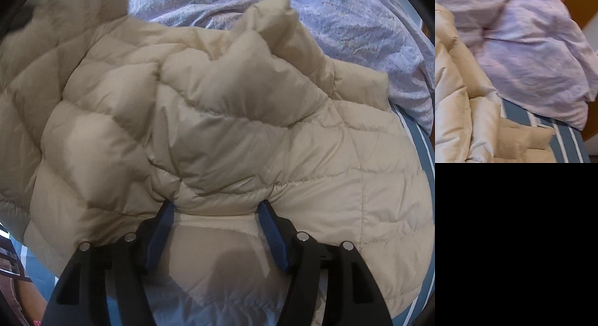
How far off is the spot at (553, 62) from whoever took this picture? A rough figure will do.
approximately 50 cm
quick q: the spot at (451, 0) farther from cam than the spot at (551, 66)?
no
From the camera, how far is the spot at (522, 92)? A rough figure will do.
approximately 52 cm
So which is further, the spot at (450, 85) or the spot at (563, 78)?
the spot at (563, 78)
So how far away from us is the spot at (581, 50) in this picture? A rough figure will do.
approximately 54 cm
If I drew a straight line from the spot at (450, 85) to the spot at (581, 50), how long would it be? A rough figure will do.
approximately 52 cm
